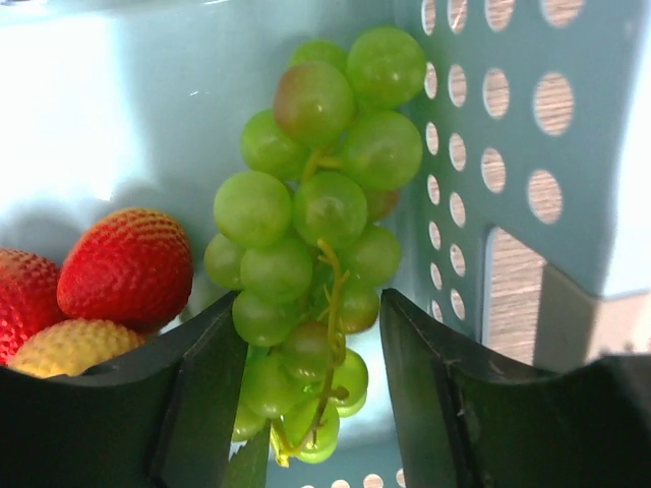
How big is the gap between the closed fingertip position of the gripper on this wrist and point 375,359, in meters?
0.043

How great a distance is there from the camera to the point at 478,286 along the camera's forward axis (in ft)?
0.324

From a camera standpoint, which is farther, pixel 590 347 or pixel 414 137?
pixel 414 137

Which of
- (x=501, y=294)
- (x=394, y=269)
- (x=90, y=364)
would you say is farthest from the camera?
(x=501, y=294)

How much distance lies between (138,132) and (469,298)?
0.106 m

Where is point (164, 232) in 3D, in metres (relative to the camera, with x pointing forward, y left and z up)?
(0.121, 0.047, 0.005)

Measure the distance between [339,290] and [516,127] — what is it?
0.061m

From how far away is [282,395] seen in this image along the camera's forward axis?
11.7 cm

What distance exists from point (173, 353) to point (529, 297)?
13.9cm

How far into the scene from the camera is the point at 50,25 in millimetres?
105

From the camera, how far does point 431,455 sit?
84 mm

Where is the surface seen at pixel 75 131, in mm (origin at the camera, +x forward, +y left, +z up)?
(118, 73, 35)

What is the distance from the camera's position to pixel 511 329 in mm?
168

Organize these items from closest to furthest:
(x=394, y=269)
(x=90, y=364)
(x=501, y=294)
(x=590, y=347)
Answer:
(x=590, y=347) < (x=90, y=364) < (x=394, y=269) < (x=501, y=294)

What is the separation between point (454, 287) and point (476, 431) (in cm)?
5.8

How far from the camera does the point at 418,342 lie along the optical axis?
94mm

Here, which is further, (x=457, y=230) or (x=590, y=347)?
(x=457, y=230)

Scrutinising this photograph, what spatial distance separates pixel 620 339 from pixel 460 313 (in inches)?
2.07

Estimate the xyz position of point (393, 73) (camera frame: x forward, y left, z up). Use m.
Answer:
(0.094, -0.017, 0.041)

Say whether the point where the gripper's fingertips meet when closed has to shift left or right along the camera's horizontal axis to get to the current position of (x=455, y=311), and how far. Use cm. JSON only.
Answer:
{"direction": "right", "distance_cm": 4.2}

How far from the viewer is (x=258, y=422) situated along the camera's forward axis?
0.401 feet

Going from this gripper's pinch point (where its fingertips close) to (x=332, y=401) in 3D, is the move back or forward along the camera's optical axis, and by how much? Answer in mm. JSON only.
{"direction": "back", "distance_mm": 26}

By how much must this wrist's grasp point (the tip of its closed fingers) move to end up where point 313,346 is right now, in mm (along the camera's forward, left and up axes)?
(-37, 0, -10)

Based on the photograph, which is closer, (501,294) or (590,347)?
(590,347)

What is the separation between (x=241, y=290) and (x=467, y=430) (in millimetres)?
76

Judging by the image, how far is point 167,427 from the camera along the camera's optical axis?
7.1 centimetres

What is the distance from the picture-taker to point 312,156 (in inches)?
4.14
